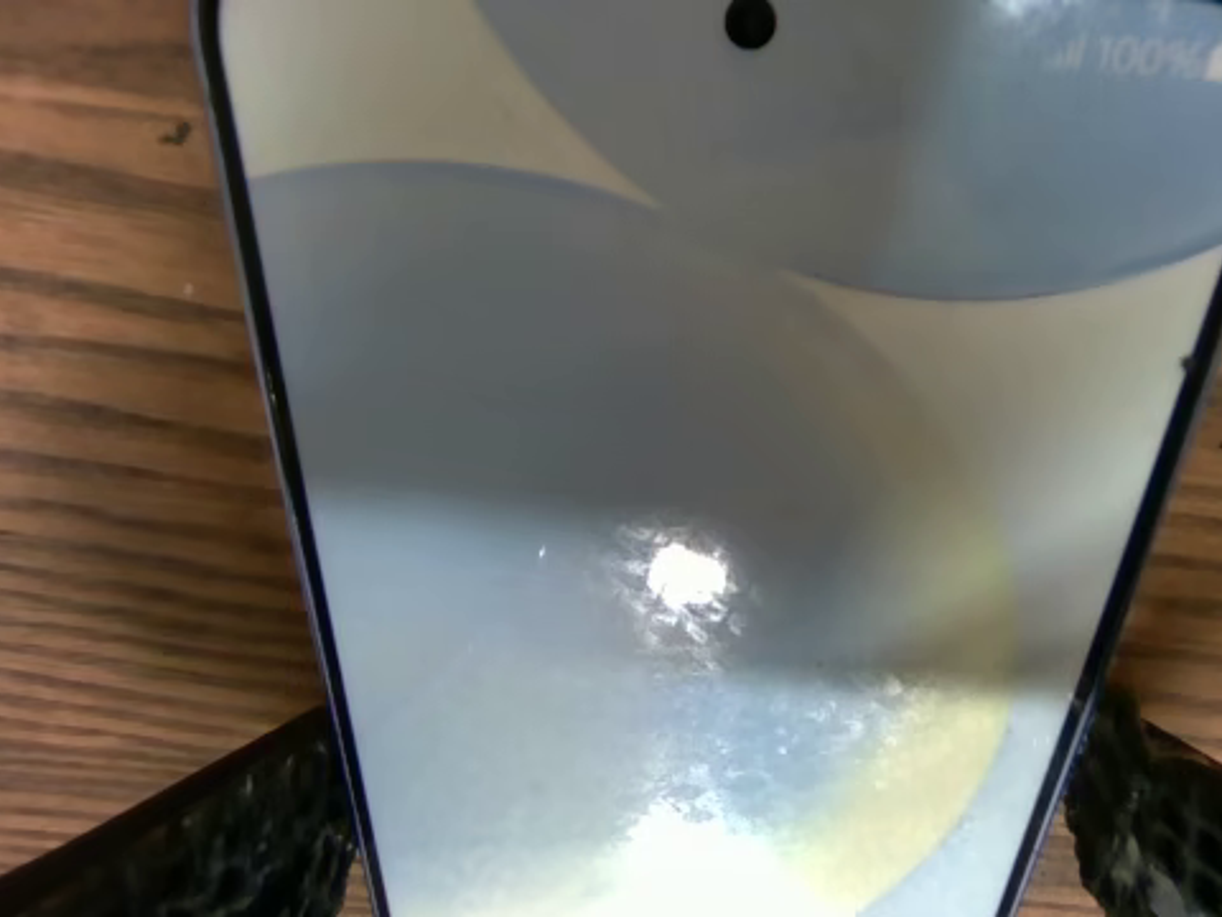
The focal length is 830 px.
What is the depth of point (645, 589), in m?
0.081
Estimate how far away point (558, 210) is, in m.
0.065
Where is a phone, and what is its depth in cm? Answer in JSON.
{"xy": [747, 281], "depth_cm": 6.8}
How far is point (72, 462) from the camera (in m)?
0.080
